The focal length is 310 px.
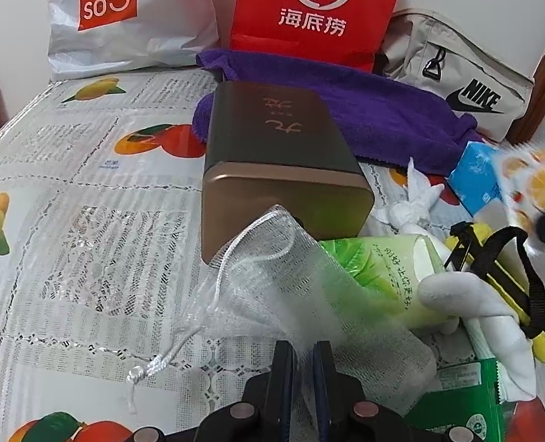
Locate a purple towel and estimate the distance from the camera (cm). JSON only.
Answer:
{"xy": [356, 109], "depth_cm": 36.6}

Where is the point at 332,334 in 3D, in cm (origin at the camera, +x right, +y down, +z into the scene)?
(2.5, 4.7, 12.1)

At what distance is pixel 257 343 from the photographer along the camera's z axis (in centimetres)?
13.7

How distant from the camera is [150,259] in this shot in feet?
0.530

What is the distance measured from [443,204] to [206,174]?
229mm

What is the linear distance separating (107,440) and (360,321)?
123 millimetres

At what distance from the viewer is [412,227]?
184 millimetres

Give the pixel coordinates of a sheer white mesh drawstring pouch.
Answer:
[286,285]

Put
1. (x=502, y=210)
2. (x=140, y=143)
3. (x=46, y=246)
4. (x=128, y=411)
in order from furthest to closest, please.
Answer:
1. (x=140, y=143)
2. (x=502, y=210)
3. (x=46, y=246)
4. (x=128, y=411)

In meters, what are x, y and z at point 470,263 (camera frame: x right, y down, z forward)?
(0.112, 0.021, 0.147)

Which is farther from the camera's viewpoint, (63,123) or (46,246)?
(63,123)

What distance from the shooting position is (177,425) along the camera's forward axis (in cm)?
10.1

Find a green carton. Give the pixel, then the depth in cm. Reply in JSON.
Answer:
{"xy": [466, 400], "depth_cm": 12.0}

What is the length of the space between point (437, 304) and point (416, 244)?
37 mm

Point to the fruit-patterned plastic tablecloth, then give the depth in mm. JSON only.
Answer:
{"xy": [55, 235], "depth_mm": 160}

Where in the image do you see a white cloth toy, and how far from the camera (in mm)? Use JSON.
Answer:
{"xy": [482, 295], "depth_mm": 128}

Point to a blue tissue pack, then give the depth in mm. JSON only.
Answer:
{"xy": [477, 175], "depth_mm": 246}

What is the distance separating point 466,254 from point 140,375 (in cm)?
18.3

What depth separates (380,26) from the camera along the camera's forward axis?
0.387 m

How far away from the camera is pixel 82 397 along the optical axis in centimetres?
10.0

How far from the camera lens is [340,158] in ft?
0.493

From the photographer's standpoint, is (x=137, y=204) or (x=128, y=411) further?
(x=137, y=204)

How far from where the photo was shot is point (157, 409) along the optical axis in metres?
0.105
